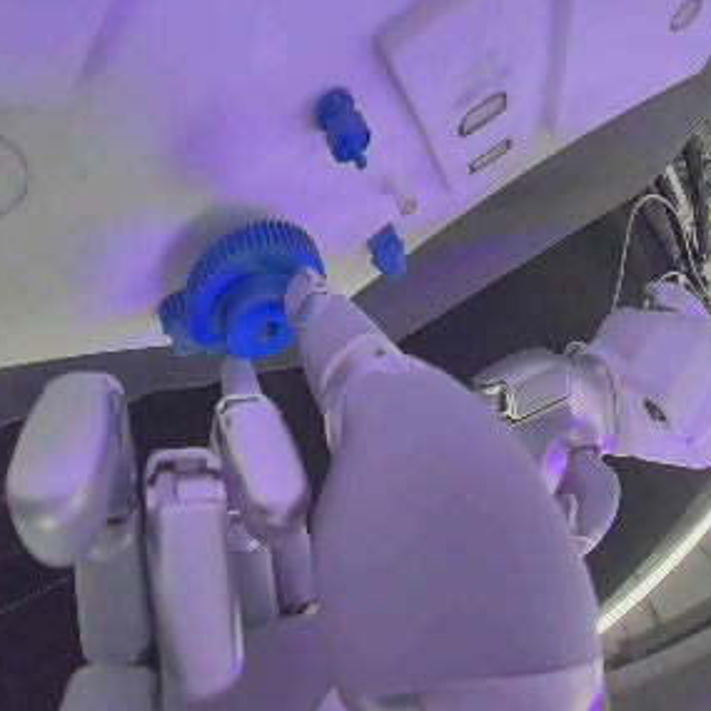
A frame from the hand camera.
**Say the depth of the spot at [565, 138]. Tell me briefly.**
In this image, the depth of the spot at [565, 138] is roughly 0.188 m.

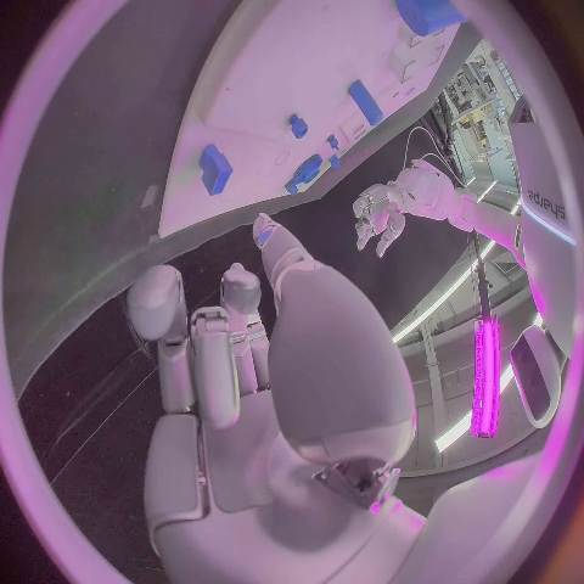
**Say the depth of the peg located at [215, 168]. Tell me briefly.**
In this image, the depth of the peg located at [215, 168] is roughly 0.096 m.

